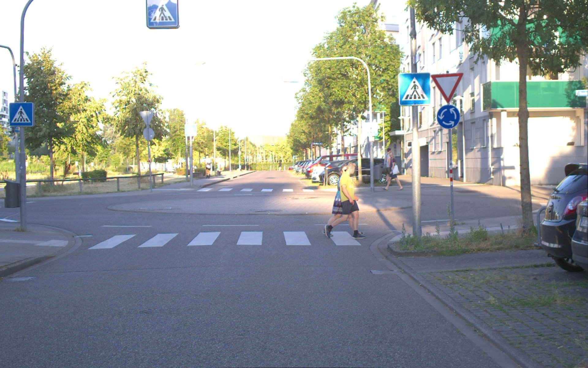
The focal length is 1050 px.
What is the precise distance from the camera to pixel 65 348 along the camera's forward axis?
923 centimetres

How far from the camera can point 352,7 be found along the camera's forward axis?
53740 millimetres

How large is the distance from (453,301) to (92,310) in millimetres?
4106

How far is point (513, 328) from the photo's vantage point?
995 centimetres

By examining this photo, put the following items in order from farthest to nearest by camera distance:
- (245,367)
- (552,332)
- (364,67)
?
(364,67) > (552,332) > (245,367)

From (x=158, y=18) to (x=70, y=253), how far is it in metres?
8.22

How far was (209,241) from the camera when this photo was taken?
21865 mm

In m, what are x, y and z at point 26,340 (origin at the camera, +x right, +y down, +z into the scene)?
(-2.43, 1.45, 9.59)

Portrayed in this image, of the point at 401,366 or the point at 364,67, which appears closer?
the point at 401,366

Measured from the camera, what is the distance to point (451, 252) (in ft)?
57.1

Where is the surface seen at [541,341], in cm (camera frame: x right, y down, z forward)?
(217, 139, 914)

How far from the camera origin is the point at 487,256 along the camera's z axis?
17.1 metres

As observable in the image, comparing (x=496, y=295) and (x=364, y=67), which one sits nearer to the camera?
(x=496, y=295)

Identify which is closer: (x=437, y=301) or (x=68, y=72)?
(x=437, y=301)

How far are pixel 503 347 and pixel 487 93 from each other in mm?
45324

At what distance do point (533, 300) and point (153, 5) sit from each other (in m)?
16.7

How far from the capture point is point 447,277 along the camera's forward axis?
48.3 ft

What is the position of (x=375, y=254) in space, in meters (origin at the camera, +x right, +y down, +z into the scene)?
(1.53, 1.35, 19.15)

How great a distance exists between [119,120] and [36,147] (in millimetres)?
9633

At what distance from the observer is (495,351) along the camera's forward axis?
8.96 m

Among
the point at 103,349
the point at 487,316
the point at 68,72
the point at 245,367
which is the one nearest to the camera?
the point at 245,367

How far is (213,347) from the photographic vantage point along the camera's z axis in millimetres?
9002

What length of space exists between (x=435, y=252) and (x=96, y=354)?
9.68 meters
